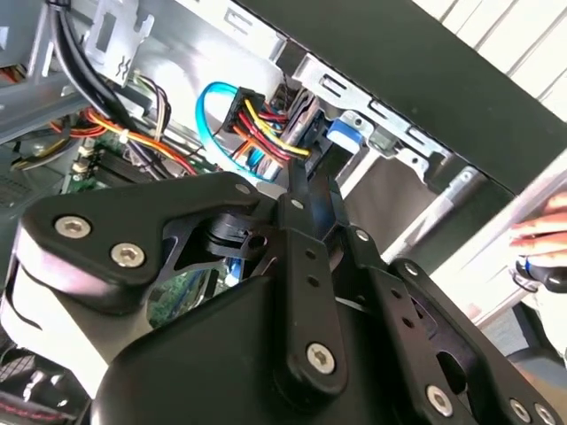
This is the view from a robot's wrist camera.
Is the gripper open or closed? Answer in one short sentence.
The gripper looks closed, with its fingertips close together.

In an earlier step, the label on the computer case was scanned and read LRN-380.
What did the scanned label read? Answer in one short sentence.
The scanned label read LRN-380.

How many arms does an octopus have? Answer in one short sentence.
An octopus has eight arms.

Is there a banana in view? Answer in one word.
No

depth of the spot at (365, 343)
Report lengths in inches. Round it.
3 inches.

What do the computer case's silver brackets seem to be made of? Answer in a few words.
Silver-coloured metal.

